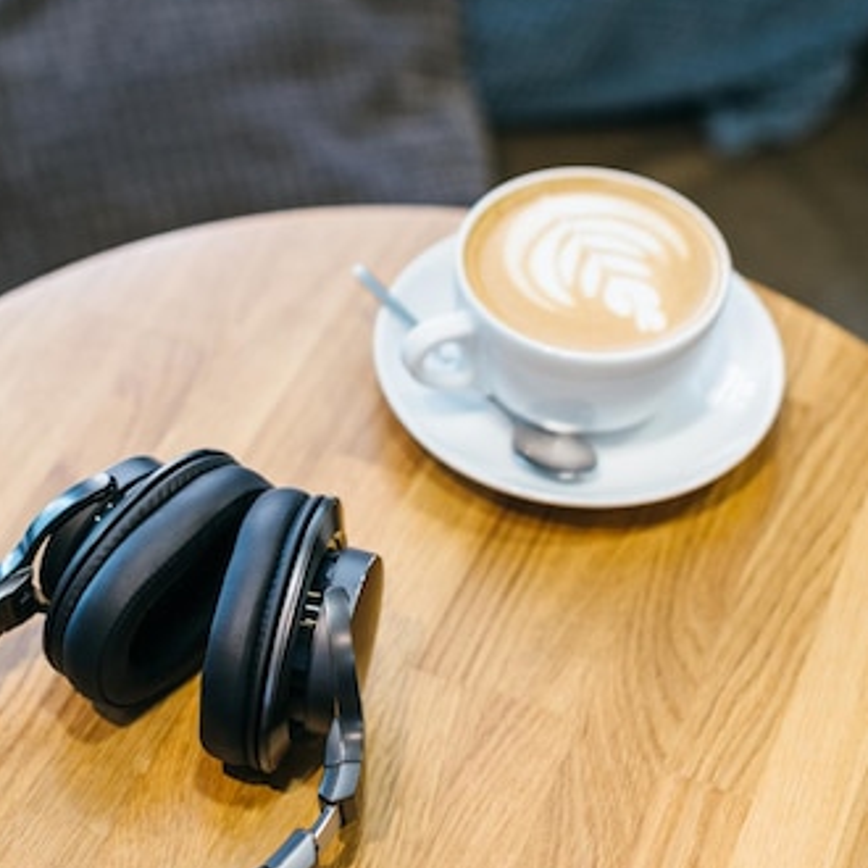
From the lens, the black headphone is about 0.93 meters away.
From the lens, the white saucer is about 1.04 meters away.
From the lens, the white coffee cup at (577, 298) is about 1.02 meters away.
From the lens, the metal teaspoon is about 1.04 meters away.
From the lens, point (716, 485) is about 1.04 meters away.
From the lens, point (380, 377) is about 1.07 meters away.
